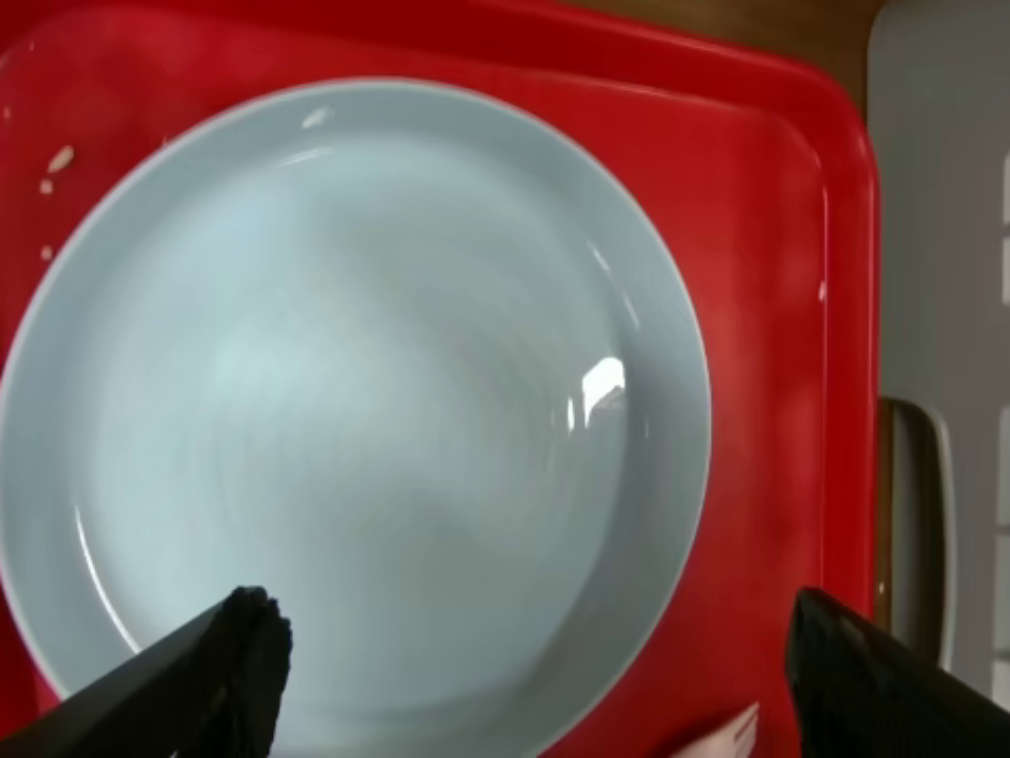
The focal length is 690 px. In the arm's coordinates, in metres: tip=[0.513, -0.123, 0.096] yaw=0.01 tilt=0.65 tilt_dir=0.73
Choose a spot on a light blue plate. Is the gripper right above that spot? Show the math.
Light blue plate: pixel (356, 386)
Where the gripper would land: (347, 492)
Gap right in the image ≈ 0.002 m
Gap up in the image ≈ 0.029 m
Image right, in the arm's axes = (cos(yaw), sin(yaw)) = (cos(0.01), sin(0.01)) = (1.000, 0.010)
Image up, in the arm's axes = (-sin(yaw), cos(yaw)) = (-0.010, 1.000)
Move = gap right · image right + gap up · image up = 0.002 · (1.000, 0.010) + 0.029 · (-0.010, 1.000) = (0.002, 0.029) m
New position = tip + move = (0.513, -0.123) + (0.002, 0.029) = (0.515, -0.094) m
Length of the move = √(0.002² + 0.029²) = 0.029 m
Lined up (within 0.02 m)? 0.029 ≥ 0.02, so no
